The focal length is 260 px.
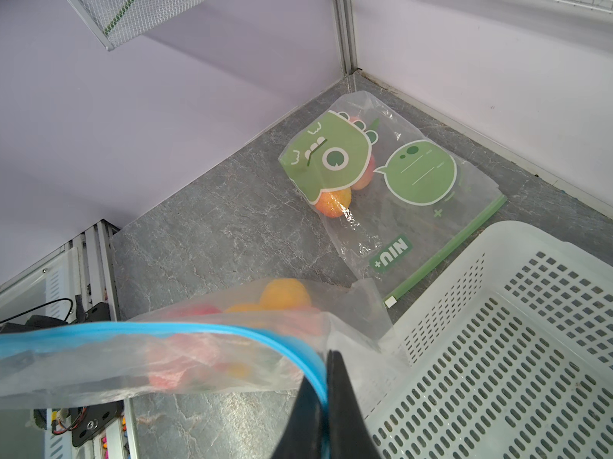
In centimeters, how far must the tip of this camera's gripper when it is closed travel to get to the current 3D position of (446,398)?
29.3

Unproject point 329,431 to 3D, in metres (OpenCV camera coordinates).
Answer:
(0.006, 0.049, 0.068)

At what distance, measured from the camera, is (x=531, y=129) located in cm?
39.4

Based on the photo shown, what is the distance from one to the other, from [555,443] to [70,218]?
0.862 m

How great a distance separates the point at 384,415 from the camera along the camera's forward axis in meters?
0.310

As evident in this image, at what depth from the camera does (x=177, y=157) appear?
612mm

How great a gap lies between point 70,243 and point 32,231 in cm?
6.8

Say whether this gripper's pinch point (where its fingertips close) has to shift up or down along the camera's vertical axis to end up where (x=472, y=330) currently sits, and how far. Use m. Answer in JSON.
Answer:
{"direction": "down", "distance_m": 0.074}

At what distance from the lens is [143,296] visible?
0.500 m

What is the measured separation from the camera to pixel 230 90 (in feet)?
1.945

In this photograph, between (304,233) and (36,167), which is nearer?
(304,233)

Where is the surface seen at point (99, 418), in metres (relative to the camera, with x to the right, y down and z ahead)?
(-0.298, 0.255, 0.398)

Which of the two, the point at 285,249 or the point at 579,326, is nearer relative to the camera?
the point at 579,326

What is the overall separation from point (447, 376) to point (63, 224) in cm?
76.4

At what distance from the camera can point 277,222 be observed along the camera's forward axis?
498mm

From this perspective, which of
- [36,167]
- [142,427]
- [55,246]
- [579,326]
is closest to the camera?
[579,326]

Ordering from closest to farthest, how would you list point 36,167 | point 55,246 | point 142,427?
point 142,427
point 36,167
point 55,246

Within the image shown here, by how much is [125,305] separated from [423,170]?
1.868 ft

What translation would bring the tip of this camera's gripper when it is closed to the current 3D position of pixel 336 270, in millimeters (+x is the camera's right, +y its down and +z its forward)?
(45, 13, 323)

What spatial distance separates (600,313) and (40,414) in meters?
0.764

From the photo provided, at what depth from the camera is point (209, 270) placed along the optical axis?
0.488 meters

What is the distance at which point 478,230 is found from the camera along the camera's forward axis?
0.386 meters

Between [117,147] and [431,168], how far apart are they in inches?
23.78

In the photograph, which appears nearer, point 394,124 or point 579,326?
point 579,326

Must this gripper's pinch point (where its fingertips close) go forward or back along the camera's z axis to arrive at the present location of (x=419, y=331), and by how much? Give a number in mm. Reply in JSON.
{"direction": "forward", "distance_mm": 181}

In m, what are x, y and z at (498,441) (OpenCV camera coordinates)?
(0.207, 0.213, 0.270)

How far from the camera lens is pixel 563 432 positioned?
0.259 m
